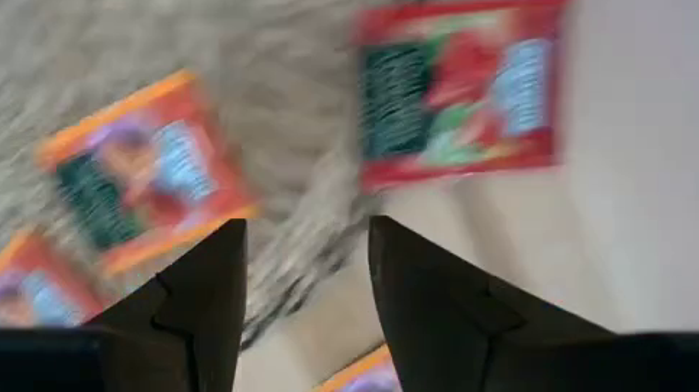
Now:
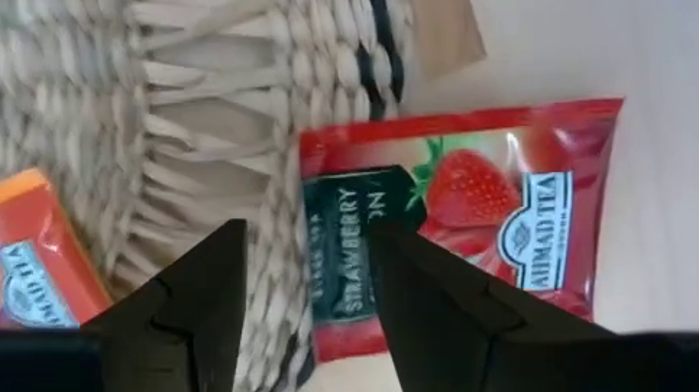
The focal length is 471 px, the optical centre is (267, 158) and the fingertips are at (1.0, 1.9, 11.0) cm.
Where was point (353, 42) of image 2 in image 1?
out of view
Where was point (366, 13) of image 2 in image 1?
out of view
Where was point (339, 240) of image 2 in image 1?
[387, 88]
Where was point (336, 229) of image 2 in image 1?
[385, 79]
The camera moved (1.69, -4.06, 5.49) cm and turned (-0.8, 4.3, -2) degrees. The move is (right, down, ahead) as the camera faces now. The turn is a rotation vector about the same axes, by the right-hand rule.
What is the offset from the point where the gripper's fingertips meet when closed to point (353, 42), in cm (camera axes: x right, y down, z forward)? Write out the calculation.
In image 1: out of view, so can't triangulate
Depth by eye ≈ 10.9 cm
Right of the camera = (x − centre x) × depth / focal length = (353 − 267) × 10.9 / 471 = 2.0 cm
Down from the camera = (y − centre y) × depth / focal length = (42 − 158) × 10.9 / 471 = -2.7 cm
From the fingertips = (right, down, depth) − fingertips = (2.0, -2.7, 10.9) − (1.0, 1.9, 11.0) = (1.0, -4.6, -0.1) cm
Would the fingertips close on that exact spot? no
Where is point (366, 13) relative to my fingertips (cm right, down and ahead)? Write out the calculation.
In image 1: out of view, so can't triangulate
Depth by eye ≈ 10.7 cm
Right of the camera = (x − centre x) × depth / focal length = (366 − 267) × 10.7 / 471 = 2.2 cm
Down from the camera = (y − centre y) × depth / focal length = (13 − 158) × 10.7 / 471 = -3.3 cm
From the fingertips = (right, down, depth) − fingertips = (2.2, -3.3, 10.7) − (1.0, 1.9, 11.0) = (1.2, -5.2, -0.3) cm
Would the fingertips close on that exact spot? no
